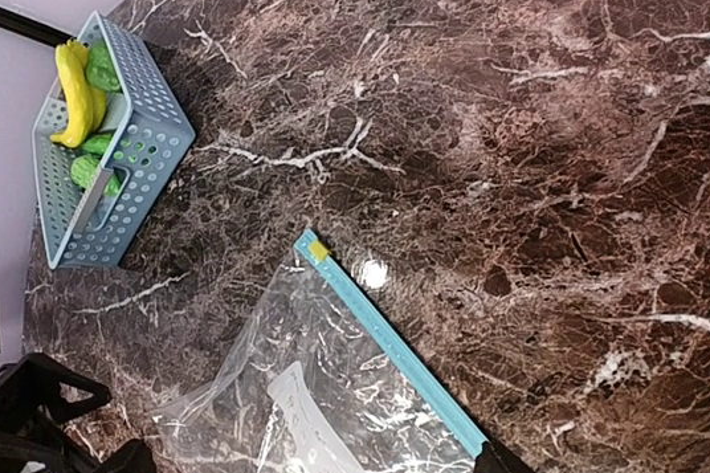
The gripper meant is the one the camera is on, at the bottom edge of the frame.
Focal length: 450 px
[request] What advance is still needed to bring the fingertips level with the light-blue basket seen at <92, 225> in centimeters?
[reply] About 32.3 cm.
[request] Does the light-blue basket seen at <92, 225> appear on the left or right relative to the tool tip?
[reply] From what I can see, left.
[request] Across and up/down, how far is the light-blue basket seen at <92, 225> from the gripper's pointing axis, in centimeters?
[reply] Move the gripper 22.5 cm left and 8.2 cm down.
